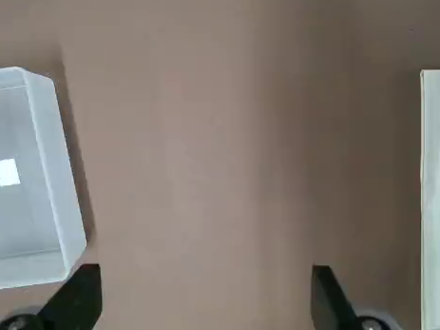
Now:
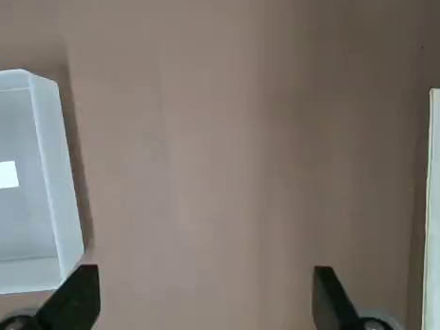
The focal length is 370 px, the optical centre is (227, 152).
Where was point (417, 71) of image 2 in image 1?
[408, 57]
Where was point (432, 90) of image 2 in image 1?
[423, 72]
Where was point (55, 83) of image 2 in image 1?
[51, 80]
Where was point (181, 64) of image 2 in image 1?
[174, 57]
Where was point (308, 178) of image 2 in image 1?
[303, 166]
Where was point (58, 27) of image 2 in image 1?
[52, 25]
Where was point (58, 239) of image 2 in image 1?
[60, 233]
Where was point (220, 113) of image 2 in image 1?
[214, 105]
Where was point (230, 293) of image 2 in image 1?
[230, 282]
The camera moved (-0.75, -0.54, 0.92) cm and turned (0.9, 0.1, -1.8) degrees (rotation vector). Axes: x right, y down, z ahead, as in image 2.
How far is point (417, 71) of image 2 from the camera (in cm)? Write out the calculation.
Match in image 1: (408, 57)
Lens distortion: small
Without the rotation = (408, 57) rotated by (-0.9, -0.1, 1.8) degrees = (409, 69)
Parallax in x = 409 − 417 = -8 px, too small to triangulate
Estimated depth ≈ 59.3 cm
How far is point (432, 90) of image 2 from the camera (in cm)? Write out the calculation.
Match in image 1: (423, 72)
Lens distortion: small
Without the rotation = (423, 72) rotated by (-0.9, -0.1, 1.8) degrees = (424, 84)
Parallax in x = 424 − 432 = -8 px, too small to triangulate
Estimated depth ≈ 59.4 cm
